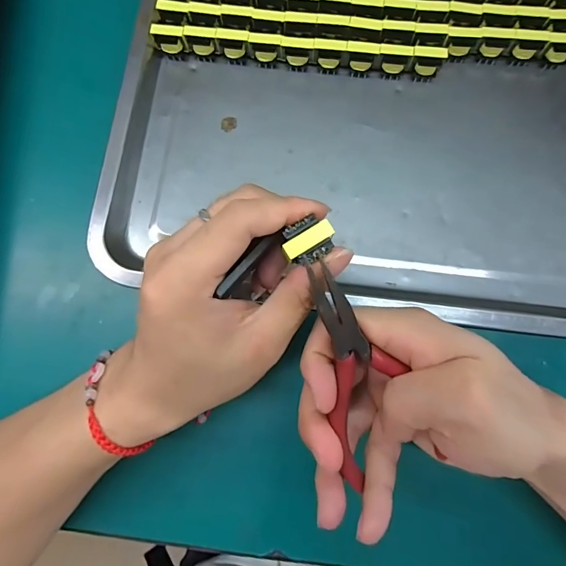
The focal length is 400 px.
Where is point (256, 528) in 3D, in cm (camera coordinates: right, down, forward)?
(-1.6, 15.2, 27.6)

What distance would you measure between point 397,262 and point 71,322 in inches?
9.15

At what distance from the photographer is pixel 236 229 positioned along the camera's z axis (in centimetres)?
16.7

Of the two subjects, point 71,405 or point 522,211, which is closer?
point 71,405

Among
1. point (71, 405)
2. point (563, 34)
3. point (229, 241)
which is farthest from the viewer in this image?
point (563, 34)

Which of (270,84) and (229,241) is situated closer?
(229,241)

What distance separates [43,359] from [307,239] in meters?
0.22

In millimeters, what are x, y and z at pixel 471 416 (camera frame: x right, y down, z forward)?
(75, 52, 163)

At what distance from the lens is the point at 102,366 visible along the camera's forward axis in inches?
9.10

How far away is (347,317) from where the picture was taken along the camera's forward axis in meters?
0.19

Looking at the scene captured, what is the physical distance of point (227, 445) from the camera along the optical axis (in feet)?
0.92

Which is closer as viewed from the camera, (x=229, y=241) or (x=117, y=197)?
(x=229, y=241)

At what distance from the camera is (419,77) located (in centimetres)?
28.7

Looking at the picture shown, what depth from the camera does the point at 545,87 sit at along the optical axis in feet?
0.92

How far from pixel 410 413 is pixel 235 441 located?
0.14m

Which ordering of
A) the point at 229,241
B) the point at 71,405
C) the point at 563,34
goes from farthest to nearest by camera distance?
1. the point at 563,34
2. the point at 71,405
3. the point at 229,241

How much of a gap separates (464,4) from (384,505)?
0.33 metres

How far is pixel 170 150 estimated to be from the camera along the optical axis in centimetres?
29.6

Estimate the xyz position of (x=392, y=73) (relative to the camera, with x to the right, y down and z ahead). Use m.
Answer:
(0.084, -0.161, 0.283)

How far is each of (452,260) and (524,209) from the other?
0.07m

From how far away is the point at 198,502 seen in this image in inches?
10.82

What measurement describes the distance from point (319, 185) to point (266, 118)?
68 mm

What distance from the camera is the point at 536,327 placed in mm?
251
